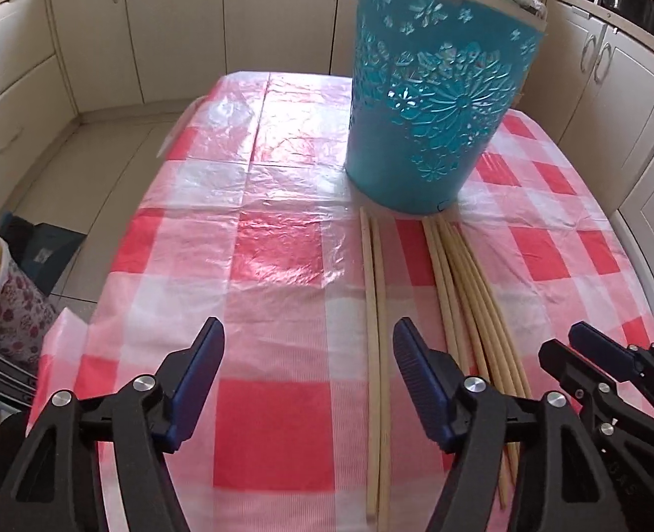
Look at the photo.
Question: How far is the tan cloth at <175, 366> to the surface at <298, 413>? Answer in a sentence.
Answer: I don't see a tan cloth.

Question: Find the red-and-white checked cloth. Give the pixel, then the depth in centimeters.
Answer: <273, 427>, 13.7 centimeters

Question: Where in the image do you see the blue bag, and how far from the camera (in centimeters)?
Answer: I don't see any blue bag in this image.

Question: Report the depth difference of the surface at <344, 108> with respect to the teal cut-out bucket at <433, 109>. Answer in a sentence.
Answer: The surface at <344, 108> is farther by 16.6 centimeters.

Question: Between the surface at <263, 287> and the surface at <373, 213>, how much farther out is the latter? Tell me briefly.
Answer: Around 4.9 centimeters deeper.

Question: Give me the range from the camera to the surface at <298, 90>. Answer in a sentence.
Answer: I'd say 33.4 centimeters.

